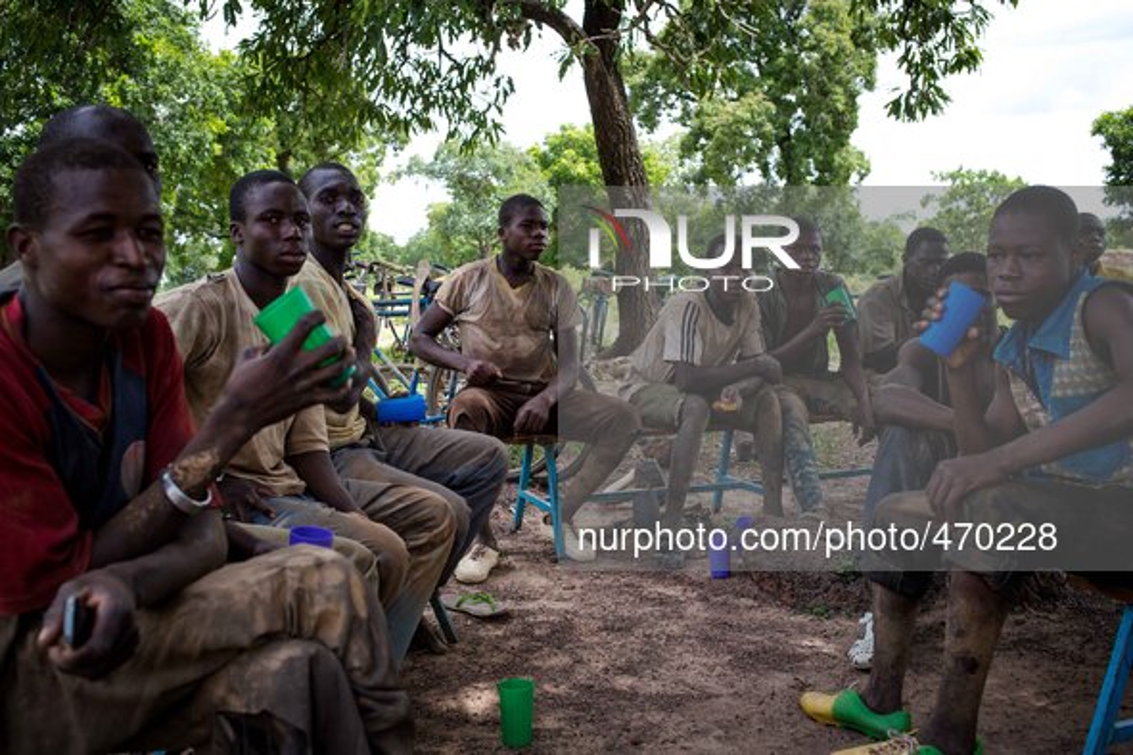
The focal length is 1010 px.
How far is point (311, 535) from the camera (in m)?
2.428
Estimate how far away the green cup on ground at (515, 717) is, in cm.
300.6
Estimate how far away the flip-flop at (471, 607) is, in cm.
427.0
